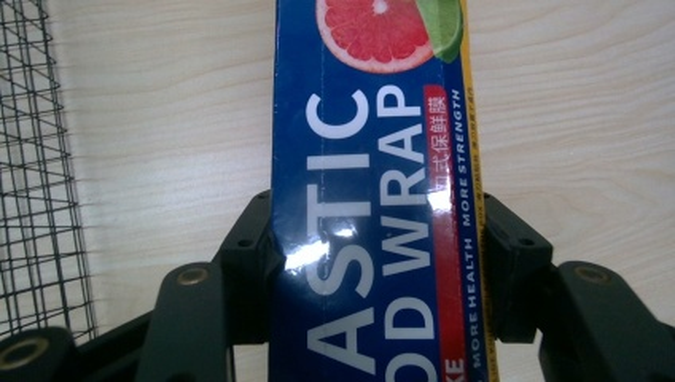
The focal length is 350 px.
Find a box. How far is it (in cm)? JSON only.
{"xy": [378, 304], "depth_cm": 7.5}
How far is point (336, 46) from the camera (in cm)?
8.8
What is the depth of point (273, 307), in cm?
7.7
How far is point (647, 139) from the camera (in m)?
0.224
